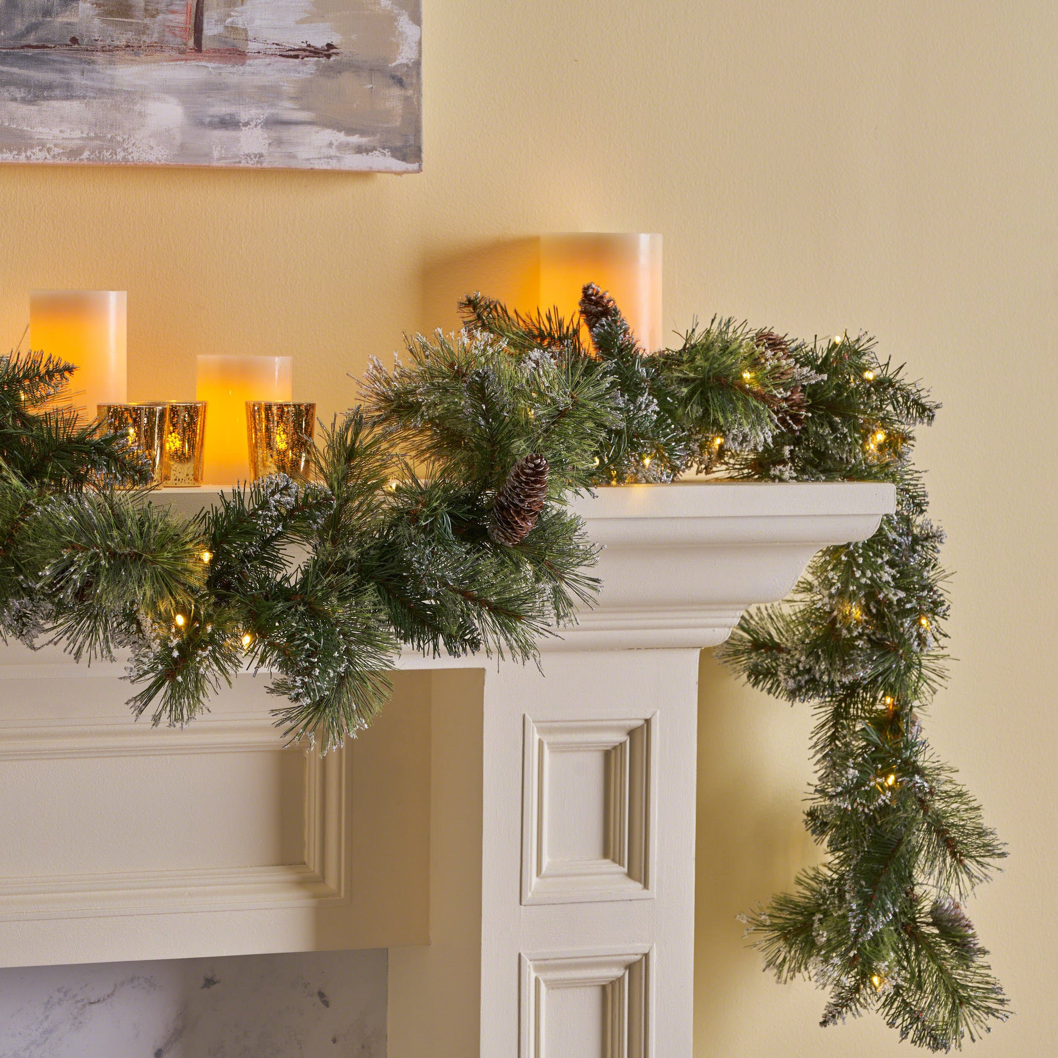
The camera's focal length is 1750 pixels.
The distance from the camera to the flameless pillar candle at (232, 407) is 4.7ft.
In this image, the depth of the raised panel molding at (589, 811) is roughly 4.8ft.
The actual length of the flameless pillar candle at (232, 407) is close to 0.4ft.
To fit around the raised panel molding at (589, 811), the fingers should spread 0.4ft.
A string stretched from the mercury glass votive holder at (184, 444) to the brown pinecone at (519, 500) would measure 1.2ft.
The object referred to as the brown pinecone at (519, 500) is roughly 0.2ft long.
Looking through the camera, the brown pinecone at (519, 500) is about 3.6ft away.
